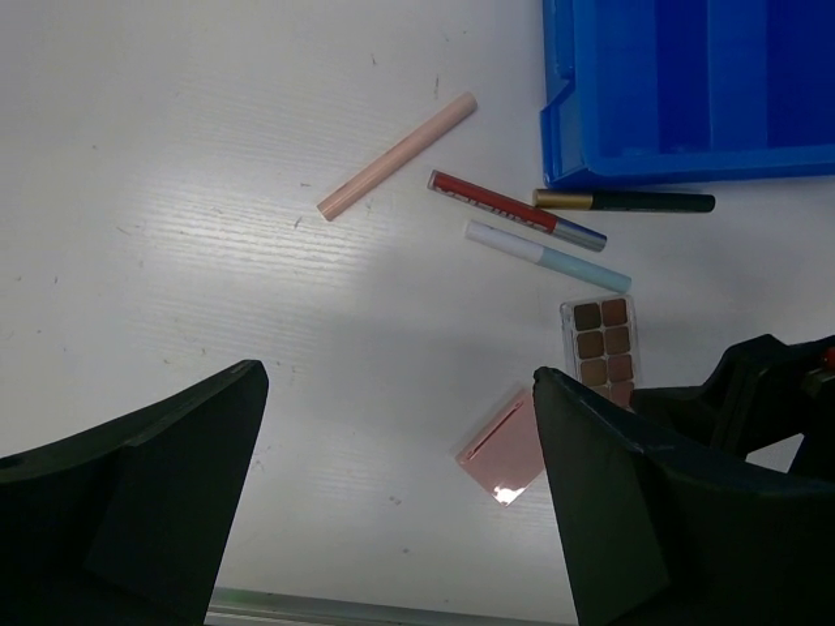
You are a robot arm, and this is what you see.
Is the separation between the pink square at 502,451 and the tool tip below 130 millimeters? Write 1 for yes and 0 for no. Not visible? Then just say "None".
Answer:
0
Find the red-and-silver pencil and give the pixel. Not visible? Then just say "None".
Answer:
516,208
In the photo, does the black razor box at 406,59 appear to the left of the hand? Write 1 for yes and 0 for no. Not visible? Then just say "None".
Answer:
None
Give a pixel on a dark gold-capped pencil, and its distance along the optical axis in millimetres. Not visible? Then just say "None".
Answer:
625,200, 357 millimeters
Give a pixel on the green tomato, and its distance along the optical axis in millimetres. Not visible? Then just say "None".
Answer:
None
